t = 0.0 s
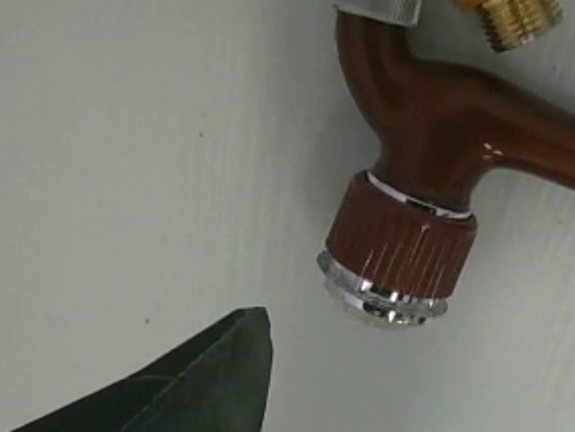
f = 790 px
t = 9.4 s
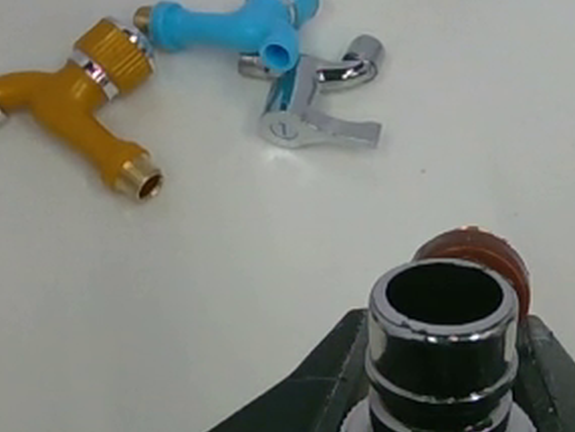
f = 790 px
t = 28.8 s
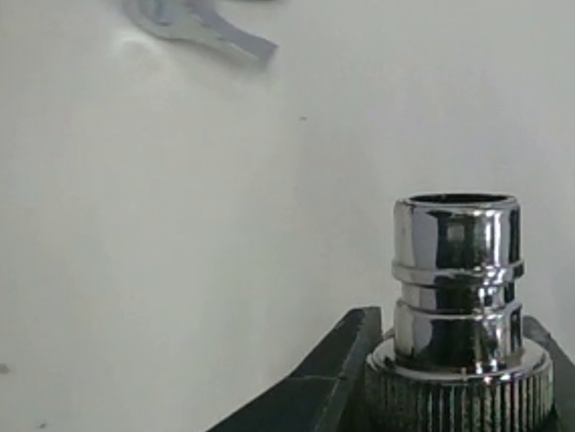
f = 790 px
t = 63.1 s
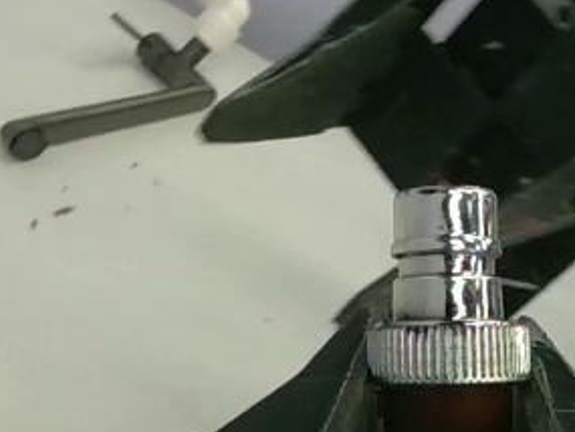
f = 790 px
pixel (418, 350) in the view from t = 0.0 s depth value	247 mm
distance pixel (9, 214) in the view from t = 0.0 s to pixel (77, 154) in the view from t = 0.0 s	33 mm
